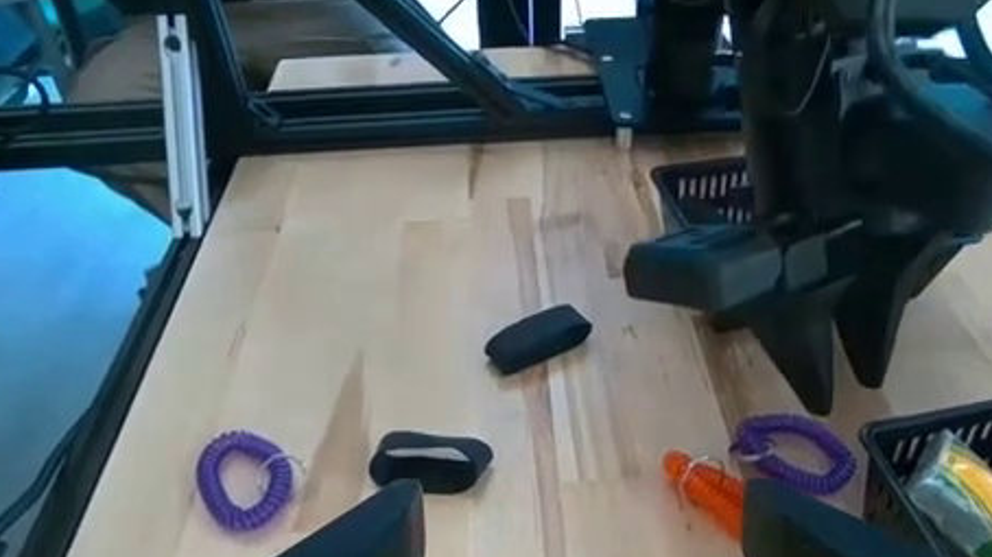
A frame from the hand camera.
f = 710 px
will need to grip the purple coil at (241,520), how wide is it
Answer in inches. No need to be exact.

2

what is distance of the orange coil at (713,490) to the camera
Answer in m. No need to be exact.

0.32

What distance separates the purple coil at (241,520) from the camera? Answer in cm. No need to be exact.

32

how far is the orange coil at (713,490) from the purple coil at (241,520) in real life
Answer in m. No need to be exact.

0.22

